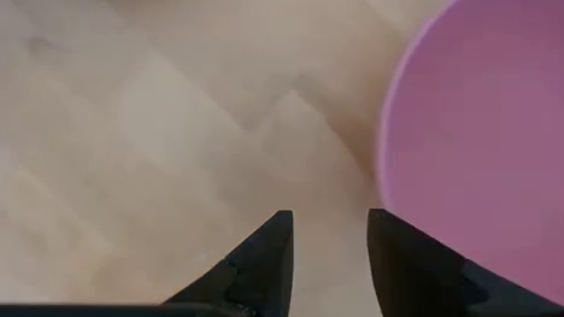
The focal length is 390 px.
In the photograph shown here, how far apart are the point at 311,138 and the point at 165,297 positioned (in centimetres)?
11.4

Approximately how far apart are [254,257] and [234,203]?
13.3cm

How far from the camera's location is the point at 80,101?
0.663 feet

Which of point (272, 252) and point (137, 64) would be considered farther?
point (137, 64)

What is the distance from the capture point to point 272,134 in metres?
0.205

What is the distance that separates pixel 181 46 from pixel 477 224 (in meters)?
0.184

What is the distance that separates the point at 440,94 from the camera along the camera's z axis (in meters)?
0.197

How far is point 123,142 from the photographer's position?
0.204m

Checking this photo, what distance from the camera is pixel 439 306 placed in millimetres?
64

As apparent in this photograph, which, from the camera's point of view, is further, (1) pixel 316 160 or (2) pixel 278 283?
(1) pixel 316 160

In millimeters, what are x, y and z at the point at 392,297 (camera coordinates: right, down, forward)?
(24, 31, 85)

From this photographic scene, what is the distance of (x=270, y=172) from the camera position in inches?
8.11

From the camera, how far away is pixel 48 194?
204mm

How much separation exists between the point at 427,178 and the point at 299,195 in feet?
0.222

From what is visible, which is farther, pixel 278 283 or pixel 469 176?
pixel 469 176

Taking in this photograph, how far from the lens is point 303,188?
0.207m

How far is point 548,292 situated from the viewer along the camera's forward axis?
0.201 metres

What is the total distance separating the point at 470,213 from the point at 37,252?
0.754 ft

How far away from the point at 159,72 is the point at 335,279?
0.469 ft

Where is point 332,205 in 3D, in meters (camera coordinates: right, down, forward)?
(0.027, 0.025, 0.207)

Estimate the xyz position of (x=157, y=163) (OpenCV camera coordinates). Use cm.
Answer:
(-6.5, 0.3, 20.4)
